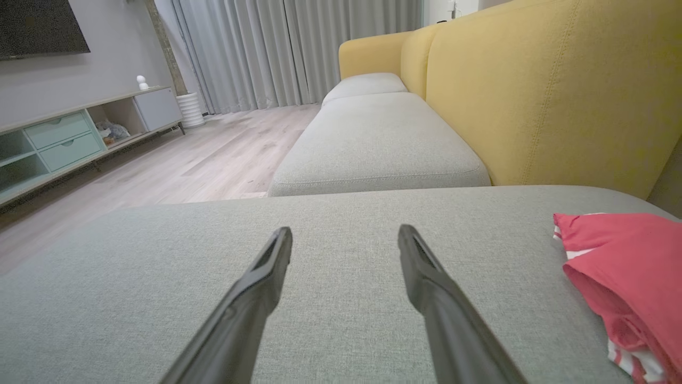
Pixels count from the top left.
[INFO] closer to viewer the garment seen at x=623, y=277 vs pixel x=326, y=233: the garment seen at x=623, y=277
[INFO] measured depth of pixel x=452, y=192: 456 millimeters
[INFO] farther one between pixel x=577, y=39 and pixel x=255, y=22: pixel x=255, y=22
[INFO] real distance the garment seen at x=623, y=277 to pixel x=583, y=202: 233 millimeters
